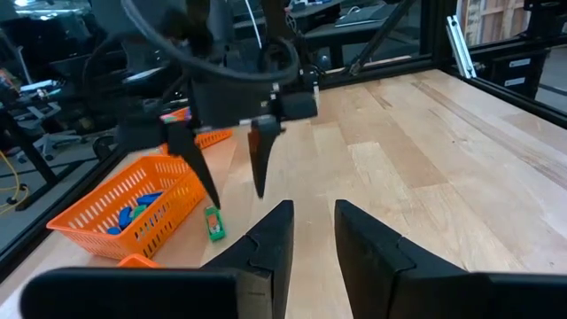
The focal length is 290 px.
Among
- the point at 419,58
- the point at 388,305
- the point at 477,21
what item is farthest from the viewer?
the point at 477,21

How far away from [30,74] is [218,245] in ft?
11.201

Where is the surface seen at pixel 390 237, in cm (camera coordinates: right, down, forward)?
(2.7, 1.9, 7.3)

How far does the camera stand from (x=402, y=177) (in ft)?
1.170

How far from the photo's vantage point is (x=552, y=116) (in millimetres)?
407

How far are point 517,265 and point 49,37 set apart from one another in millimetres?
4044

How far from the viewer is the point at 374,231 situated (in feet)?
0.253

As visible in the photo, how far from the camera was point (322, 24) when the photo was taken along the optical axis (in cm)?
132.5

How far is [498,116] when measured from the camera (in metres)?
0.443

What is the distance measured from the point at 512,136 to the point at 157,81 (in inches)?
85.46

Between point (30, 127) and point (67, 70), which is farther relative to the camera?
point (30, 127)

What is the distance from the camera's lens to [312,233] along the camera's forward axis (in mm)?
305

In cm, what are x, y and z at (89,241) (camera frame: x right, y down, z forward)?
(-20.9, 8.4, 30.1)

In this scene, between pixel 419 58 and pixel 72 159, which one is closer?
pixel 419 58

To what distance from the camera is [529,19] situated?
69.4cm

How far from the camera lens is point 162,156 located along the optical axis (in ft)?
1.341

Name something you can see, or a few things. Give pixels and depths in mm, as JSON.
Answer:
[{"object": "green stapler", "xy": [214, 222], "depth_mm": 325}]

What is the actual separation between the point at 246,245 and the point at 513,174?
1.217 ft
